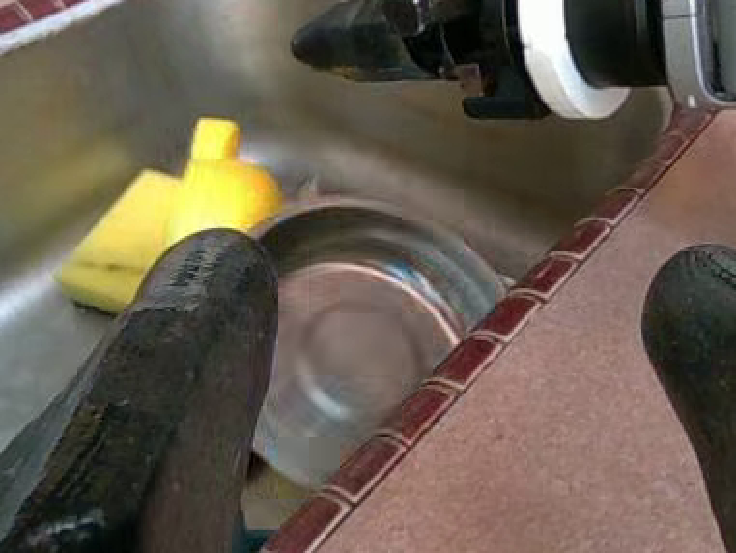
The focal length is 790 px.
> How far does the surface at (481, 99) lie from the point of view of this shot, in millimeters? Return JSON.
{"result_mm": 248}
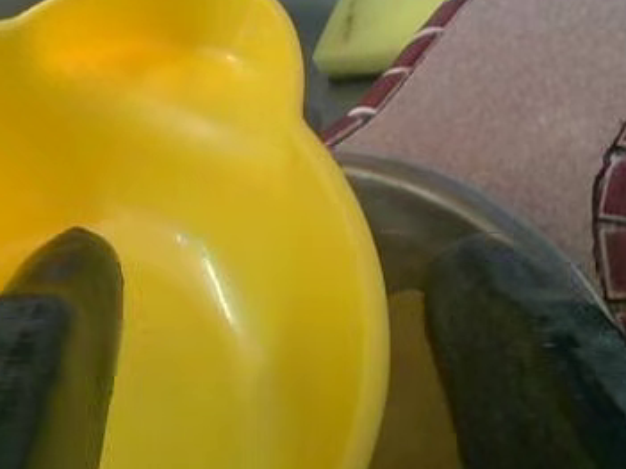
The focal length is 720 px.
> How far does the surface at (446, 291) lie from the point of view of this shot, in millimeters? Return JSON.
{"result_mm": 95}
